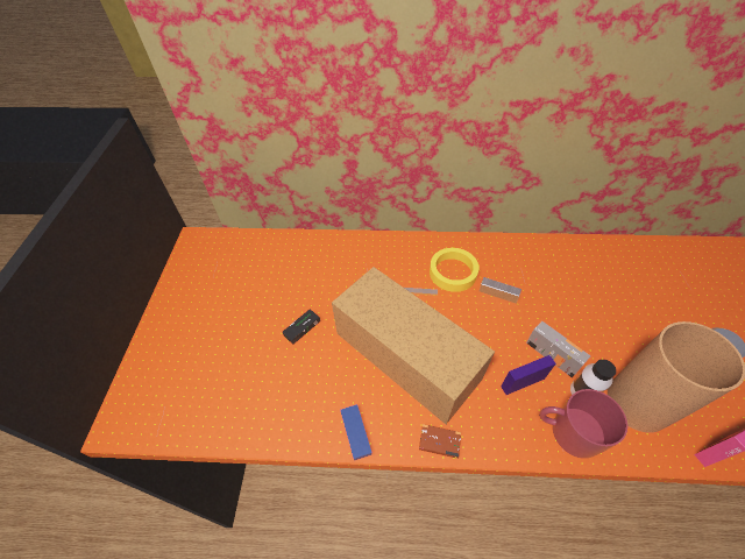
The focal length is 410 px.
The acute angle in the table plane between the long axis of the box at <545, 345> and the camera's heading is 41°.
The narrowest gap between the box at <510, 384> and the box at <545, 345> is 0.030 m.
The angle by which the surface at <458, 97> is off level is 90°.
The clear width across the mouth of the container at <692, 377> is 0.096 m.
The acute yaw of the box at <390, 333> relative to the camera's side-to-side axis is 43°.
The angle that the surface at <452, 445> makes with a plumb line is 90°.
